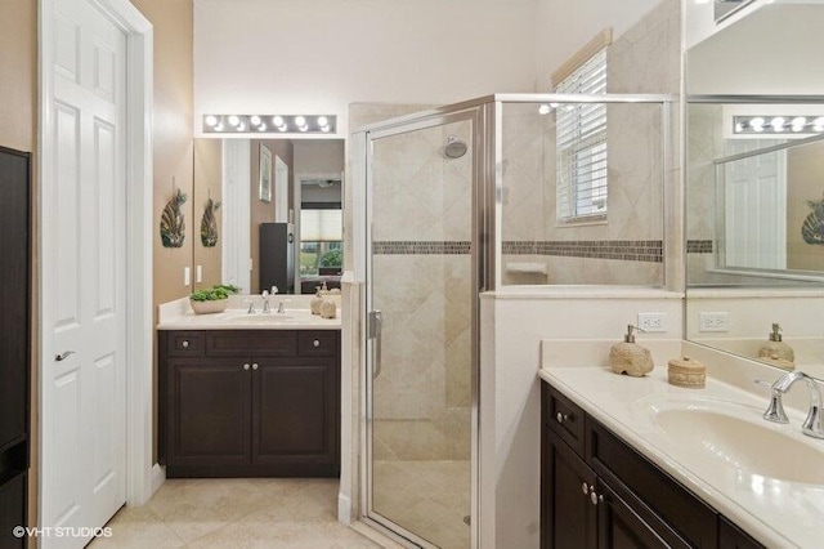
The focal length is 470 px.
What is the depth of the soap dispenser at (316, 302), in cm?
321.3
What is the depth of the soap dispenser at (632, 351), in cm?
175.3
